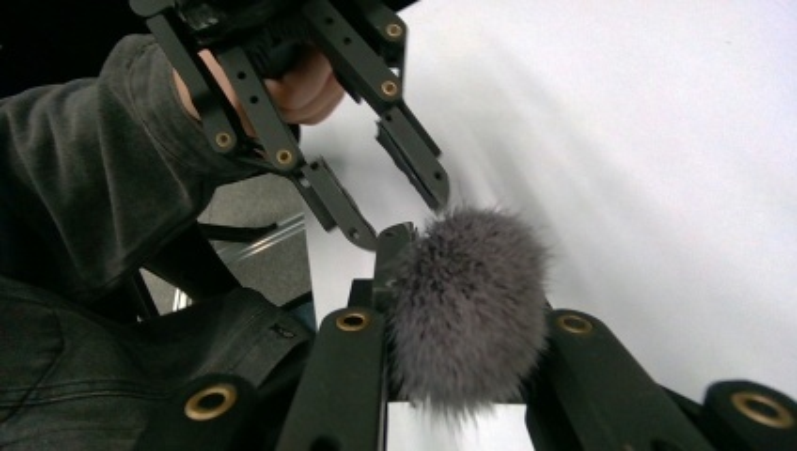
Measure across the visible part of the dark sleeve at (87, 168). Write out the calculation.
Real span ≈ 13.9 cm
Edges: (29, 91), (151, 253)
Apparent span = sqrt((151 - 29)^2 + (253 - 91)^2) = 203 px
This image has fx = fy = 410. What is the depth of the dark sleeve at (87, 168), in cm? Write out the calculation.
Distance = focal length * real span / apparent span = 410 * 13.9 / 203 = 28.1 cm
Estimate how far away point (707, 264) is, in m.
0.184
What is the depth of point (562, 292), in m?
0.205
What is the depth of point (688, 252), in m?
0.190
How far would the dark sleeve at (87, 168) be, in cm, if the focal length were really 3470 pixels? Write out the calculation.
Distance = focal length * real span / apparent span = 3470 * 13.9 / 203 = 237.6 cm
